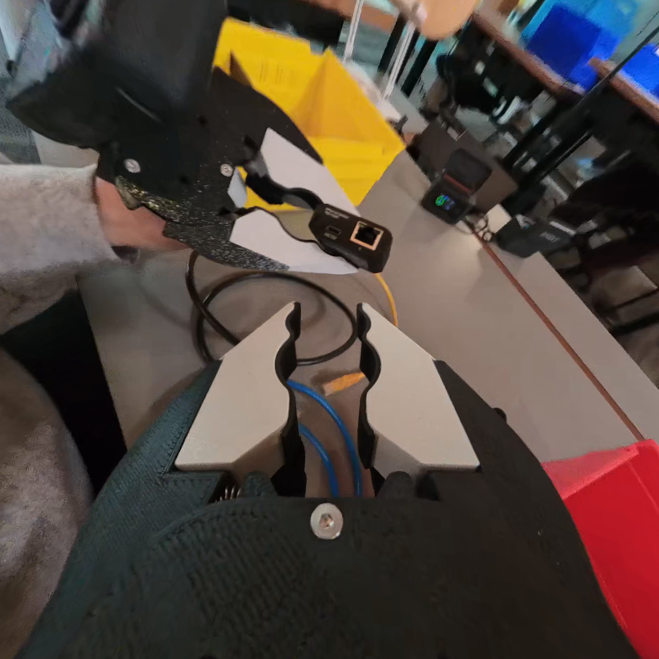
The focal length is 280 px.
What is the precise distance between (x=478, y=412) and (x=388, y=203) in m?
0.460

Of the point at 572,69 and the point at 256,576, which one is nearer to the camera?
the point at 256,576

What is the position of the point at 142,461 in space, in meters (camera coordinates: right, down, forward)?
(-0.043, 0.031, 0.064)

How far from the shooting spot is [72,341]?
0.261 metres

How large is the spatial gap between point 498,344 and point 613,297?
281.7 centimetres

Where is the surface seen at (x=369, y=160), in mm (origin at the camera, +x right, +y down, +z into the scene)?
(50, -208, 340)

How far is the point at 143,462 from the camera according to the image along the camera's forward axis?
6.4 cm

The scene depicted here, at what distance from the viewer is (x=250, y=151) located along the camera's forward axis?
0.158 metres

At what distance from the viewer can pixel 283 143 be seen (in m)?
0.163

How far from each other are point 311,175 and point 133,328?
191 millimetres

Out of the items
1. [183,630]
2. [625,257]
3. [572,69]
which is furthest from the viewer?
[625,257]

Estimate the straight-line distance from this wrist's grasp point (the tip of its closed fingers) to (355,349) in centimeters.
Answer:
15.9

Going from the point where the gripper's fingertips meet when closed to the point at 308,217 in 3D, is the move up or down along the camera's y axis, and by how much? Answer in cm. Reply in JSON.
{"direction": "up", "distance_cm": 13.8}

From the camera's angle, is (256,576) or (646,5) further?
(646,5)

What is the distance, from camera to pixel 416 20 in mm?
476

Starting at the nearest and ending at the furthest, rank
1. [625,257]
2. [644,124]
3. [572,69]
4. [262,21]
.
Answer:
[262,21], [644,124], [572,69], [625,257]

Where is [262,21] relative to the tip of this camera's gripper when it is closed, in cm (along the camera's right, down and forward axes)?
(-14.2, -64.2, 43.4)

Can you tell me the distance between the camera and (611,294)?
2.276m

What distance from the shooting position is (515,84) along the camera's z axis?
139.2 cm

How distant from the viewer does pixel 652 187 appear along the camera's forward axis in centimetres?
120.5

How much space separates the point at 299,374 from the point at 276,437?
0.200m

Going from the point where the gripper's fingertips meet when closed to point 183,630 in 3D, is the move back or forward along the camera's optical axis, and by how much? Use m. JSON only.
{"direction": "back", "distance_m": 0.114}

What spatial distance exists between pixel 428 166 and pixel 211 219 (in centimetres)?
66.2

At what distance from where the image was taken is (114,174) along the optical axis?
0.126 meters

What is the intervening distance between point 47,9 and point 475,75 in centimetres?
289.3

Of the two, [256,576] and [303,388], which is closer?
[256,576]

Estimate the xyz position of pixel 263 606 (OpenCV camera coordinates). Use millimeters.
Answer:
(-10, 41, 41)
